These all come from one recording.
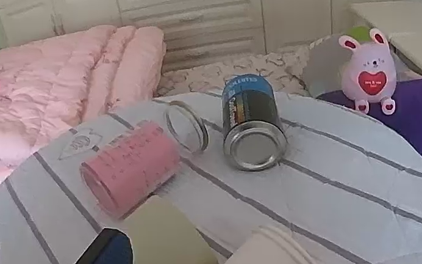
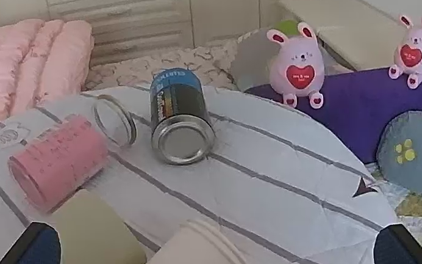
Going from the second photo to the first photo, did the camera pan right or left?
left
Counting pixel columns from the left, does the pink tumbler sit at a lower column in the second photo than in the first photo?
yes
